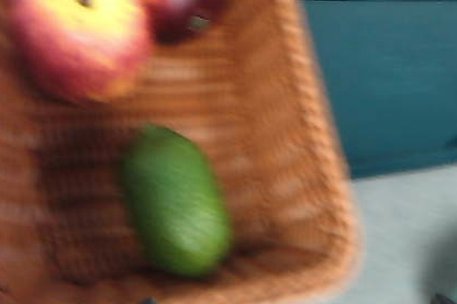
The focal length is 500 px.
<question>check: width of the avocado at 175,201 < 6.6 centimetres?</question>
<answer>yep</answer>
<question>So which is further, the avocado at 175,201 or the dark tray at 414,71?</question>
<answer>the dark tray</answer>
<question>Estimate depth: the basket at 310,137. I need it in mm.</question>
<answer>298 millimetres</answer>
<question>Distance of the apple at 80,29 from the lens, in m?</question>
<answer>0.248 metres</answer>
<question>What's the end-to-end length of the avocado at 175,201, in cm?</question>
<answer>8.8 centimetres</answer>
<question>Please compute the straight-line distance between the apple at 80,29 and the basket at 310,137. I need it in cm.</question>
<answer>13.4 centimetres</answer>
